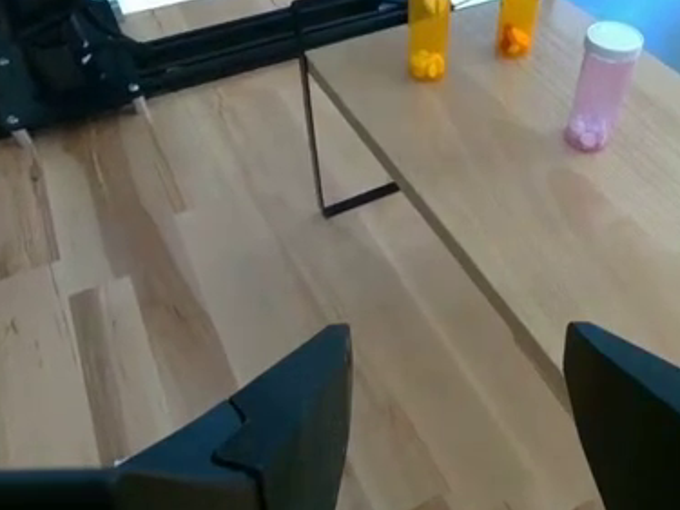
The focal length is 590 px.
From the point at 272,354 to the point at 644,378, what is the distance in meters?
0.34

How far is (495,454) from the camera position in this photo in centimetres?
34.6

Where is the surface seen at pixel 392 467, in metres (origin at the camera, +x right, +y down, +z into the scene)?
(0.032, 0.125, 0.348)

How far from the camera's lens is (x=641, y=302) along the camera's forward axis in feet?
0.77

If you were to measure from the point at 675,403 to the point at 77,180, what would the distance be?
0.54 metres

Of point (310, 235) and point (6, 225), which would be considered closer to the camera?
point (310, 235)

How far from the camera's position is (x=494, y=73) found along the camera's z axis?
0.35 metres

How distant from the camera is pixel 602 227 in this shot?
0.26 meters

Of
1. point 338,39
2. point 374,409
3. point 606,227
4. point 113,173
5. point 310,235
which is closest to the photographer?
point 606,227

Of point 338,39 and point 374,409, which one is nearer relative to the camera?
point 374,409

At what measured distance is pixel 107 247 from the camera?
0.48 metres

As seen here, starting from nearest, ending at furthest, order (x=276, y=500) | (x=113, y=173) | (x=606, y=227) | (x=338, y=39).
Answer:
(x=276, y=500), (x=606, y=227), (x=113, y=173), (x=338, y=39)

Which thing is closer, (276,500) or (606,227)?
(276,500)

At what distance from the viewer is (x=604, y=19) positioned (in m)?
2.23

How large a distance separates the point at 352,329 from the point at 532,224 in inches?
7.01

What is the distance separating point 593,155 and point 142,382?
0.31 metres

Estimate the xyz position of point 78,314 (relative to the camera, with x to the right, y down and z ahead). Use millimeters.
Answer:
(-182, 42, 441)

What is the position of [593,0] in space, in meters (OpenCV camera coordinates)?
(1.081, -1.084, 2.365)

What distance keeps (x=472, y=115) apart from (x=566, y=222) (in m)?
0.09

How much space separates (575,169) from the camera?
0.29m

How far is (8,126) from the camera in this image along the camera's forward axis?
55.4cm

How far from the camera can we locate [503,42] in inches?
14.01

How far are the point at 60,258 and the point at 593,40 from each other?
40.8 cm
